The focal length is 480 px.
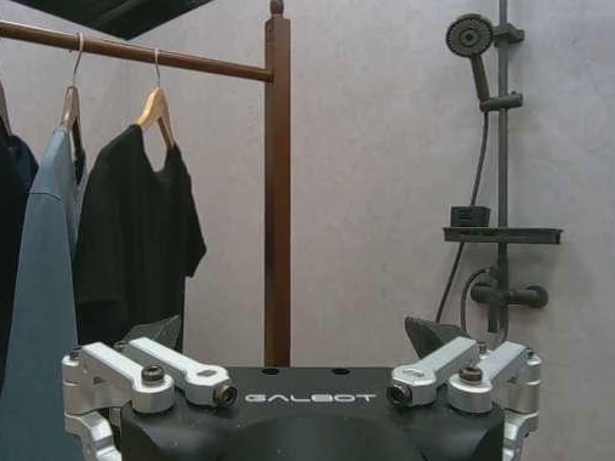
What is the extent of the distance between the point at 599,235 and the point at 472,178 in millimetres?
351

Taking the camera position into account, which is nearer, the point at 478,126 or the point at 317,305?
the point at 478,126

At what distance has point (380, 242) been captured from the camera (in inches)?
62.94

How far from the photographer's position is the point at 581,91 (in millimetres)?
1254

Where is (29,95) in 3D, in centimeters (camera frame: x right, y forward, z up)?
(-132.4, 214.1, 64.7)

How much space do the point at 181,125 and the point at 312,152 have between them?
807 millimetres

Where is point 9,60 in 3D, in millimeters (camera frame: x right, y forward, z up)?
(-1384, 2068, 793)

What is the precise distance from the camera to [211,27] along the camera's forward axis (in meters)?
2.14

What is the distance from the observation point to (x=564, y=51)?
127.7cm

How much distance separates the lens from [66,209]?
503mm

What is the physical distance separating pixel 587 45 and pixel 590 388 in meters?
0.87

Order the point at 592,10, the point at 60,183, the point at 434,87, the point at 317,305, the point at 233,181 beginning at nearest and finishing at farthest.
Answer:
the point at 60,183, the point at 592,10, the point at 434,87, the point at 317,305, the point at 233,181

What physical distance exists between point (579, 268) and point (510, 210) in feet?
0.73

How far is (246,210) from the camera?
198.1cm

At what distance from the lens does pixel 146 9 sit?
5234 mm

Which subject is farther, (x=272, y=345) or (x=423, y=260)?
(x=423, y=260)

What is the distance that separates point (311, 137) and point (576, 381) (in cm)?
111.9

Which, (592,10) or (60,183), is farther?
(592,10)

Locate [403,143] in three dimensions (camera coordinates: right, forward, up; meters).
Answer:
(0.307, 1.553, 0.282)

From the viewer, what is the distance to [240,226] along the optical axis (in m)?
2.00

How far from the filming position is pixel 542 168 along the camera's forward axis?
51.52 inches

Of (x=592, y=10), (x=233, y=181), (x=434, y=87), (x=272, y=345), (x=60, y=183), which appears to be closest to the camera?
(x=60, y=183)

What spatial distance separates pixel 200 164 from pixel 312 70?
0.71 meters
